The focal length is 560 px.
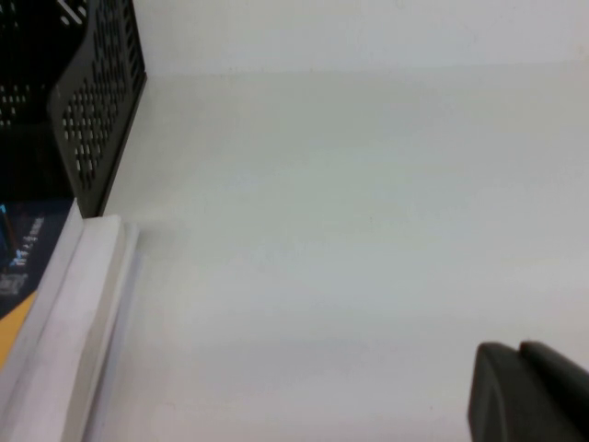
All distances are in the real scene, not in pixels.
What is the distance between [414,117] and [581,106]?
153 mm

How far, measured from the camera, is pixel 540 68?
0.569 metres

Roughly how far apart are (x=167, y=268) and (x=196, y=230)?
0.040m

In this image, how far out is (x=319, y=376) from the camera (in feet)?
0.938

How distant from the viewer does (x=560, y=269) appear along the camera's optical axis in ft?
1.135

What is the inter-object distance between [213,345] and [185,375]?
22mm

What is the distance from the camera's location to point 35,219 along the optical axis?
31.8cm

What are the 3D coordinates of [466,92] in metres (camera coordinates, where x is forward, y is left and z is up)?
(0.531, -0.164, 0.133)

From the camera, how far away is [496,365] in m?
0.104

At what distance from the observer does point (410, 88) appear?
0.540m

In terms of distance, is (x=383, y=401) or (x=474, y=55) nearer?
(x=383, y=401)

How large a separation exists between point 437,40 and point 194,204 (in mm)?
323

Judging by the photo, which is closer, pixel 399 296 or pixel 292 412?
pixel 292 412

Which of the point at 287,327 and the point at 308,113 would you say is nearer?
the point at 287,327

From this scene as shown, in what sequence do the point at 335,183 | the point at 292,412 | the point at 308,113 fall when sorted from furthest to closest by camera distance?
the point at 308,113, the point at 335,183, the point at 292,412

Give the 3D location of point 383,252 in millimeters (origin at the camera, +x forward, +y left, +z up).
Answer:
(359, -58, -13)

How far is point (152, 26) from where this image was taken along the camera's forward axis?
0.539 meters

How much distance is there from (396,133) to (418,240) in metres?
0.140

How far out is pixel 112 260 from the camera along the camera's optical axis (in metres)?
0.324

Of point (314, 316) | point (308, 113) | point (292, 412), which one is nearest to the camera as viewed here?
point (292, 412)

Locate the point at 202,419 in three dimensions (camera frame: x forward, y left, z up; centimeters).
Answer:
(26.7, 4.3, -8.9)

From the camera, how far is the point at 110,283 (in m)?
0.314

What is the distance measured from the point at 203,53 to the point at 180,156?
0.527 feet
